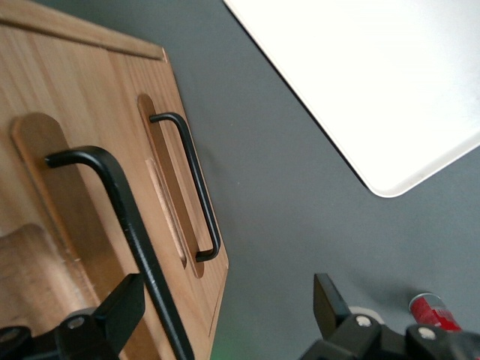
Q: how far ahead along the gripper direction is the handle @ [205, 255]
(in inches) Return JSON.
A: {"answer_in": 6.6}
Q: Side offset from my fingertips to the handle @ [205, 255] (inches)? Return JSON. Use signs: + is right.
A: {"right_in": -1.3}
